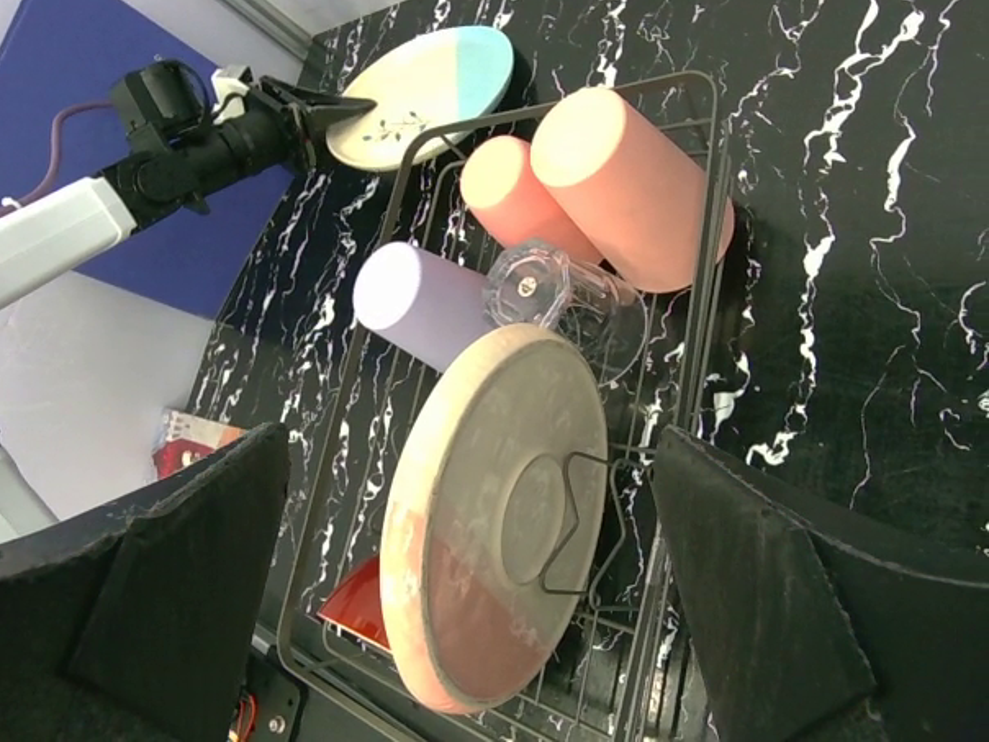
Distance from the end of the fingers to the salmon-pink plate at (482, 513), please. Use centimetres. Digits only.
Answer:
16.1
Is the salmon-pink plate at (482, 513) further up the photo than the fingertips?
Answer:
no
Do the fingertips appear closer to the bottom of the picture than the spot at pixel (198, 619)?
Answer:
no
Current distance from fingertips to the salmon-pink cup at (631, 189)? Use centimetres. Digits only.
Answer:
24.4
